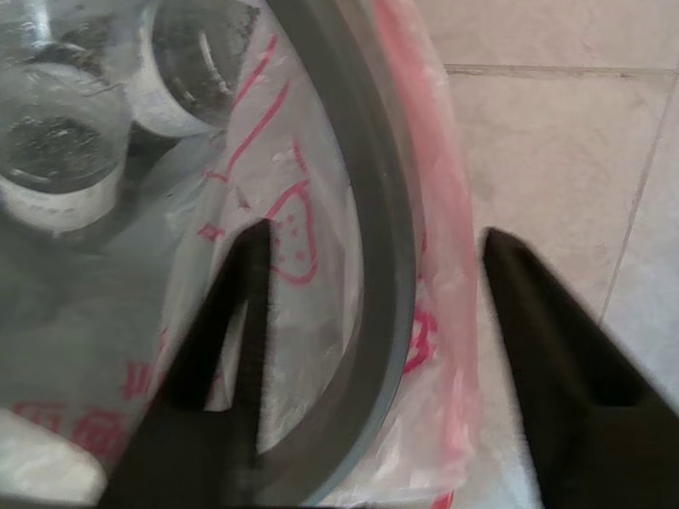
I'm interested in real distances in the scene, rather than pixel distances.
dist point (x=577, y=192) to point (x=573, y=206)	0.012 meters
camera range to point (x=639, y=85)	0.374 meters
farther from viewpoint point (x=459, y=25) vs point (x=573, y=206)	point (x=573, y=206)
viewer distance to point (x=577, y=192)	0.414 meters
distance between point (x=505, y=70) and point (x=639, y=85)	0.091 meters
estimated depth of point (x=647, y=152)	0.397 meters
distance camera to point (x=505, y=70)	0.374 meters
